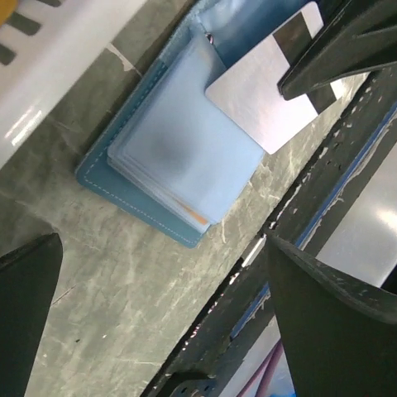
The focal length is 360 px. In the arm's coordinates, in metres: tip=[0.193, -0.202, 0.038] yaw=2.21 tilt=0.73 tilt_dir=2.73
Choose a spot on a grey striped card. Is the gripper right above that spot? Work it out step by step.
Grey striped card: at (248, 94)
Going straight down, the gripper lands at: (124, 211)
Offset right in the image ≈ 0.062 m
Offset up in the image ≈ 0.048 m
Image right, in the arm's axes = (cos(yaw), sin(yaw)) = (cos(2.21), sin(2.21)) = (-0.597, 0.803)
Image up, in the arm's axes = (-sin(yaw), cos(yaw)) = (-0.803, -0.597)
Move = offset right × image right + offset up × image up = 0.062 × (-0.597, 0.803) + 0.048 × (-0.803, -0.597) = (-0.076, 0.021) m
Goal = tip + move = (0.193, -0.202) + (-0.076, 0.021) = (0.117, -0.181) m
Length of the move = √((-0.076)² + 0.021²) = 0.079 m
Lined up (within 0.02 m)? 0.079 ≥ 0.02, so no
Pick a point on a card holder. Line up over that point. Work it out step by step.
Card holder: at (182, 158)
Going straight down, the gripper lands at: (124, 211)
Offset right in the image ≈ 0.027 m
Offset up in the image ≈ 0.023 m
Image right, in the arm's axes = (cos(yaw), sin(yaw)) = (cos(2.21), sin(2.21)) = (-0.597, 0.803)
Image up, in the arm's axes = (-sin(yaw), cos(yaw)) = (-0.803, -0.597)
Move = offset right × image right + offset up × image up = 0.027 × (-0.597, 0.803) + 0.023 × (-0.803, -0.597) = (-0.035, 0.008) m
Goal = tip + move = (0.193, -0.202) + (-0.035, 0.008) = (0.158, -0.194) m
Length of the move = √((-0.035)² + 0.008²) = 0.036 m
Lined up to begin with (within 0.02 m)? 0.036 ≥ 0.02, so no
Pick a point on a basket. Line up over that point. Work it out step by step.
Basket: at (0, 99)
Going straight down, the gripper lands at: (124, 211)
Offset right in the image ≈ -0.050 m
Offset up in the image ≈ 0.070 m
Image right, in the arm's axes = (cos(yaw), sin(yaw)) = (cos(2.21), sin(2.21)) = (-0.597, 0.803)
Image up, in the arm's axes = (-sin(yaw), cos(yaw)) = (-0.803, -0.597)
Move = offset right × image right + offset up × image up = -0.050 × (-0.597, 0.803) + 0.070 × (-0.803, -0.597) = (-0.026, -0.082) m
Goal = tip + move = (0.193, -0.202) + (-0.026, -0.082) = (0.167, -0.284) m
Length of the move = √((-0.026)² + (-0.082)²) = 0.086 m
Lined up to begin with (within 0.02 m)? 0.086 ≥ 0.02, so no
